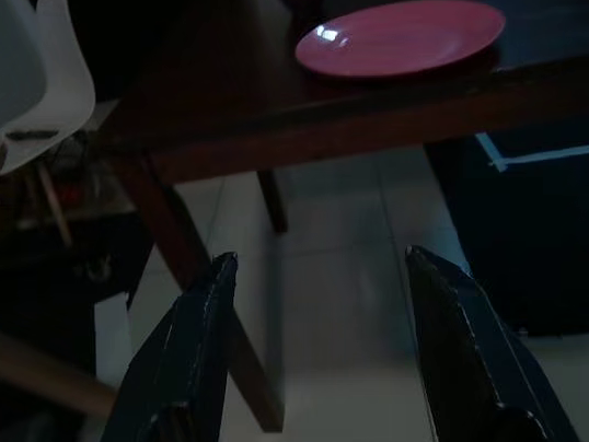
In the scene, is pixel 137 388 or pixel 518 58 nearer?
pixel 137 388

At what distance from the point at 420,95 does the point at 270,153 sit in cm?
15.1

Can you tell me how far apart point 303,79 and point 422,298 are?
38.2 centimetres

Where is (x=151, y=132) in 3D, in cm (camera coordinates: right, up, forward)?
(-14.1, 8.7, 43.2)

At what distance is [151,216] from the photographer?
1.620 feet

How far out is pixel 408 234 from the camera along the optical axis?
3.770 feet

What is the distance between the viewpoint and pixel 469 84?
38.1cm

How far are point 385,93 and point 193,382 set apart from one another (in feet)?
1.187

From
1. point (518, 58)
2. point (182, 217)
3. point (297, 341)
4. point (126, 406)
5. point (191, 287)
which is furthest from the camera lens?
point (297, 341)

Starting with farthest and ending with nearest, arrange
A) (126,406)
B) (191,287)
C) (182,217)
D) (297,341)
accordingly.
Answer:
(297,341), (182,217), (191,287), (126,406)

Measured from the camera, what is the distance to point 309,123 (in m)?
0.413

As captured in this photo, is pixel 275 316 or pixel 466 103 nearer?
pixel 466 103

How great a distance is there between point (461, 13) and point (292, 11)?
0.266 m

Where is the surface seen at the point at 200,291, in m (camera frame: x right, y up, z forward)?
(-0.019, -0.014, 0.088)

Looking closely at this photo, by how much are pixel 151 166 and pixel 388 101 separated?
0.243 meters

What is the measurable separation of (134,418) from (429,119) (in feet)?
1.292

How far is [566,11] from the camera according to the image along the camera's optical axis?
1.403 ft

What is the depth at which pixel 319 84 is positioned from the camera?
0.425 m

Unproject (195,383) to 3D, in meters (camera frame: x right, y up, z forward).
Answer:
(-0.015, -0.025, 0.069)

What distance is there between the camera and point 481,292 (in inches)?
3.31

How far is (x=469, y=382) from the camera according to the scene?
0.075 m

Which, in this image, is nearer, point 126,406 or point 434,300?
point 126,406

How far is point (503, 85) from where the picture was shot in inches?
15.02
